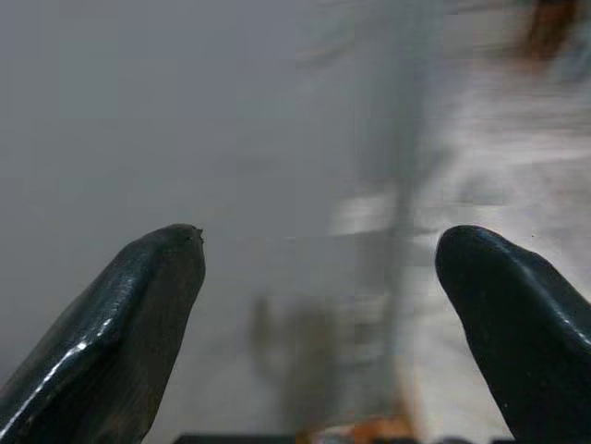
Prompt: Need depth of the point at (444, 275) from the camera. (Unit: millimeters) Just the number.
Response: 102

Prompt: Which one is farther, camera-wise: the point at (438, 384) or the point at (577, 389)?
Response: point at (438, 384)

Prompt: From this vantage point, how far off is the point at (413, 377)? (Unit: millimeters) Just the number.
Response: 850

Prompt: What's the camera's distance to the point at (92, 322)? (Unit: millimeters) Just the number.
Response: 60

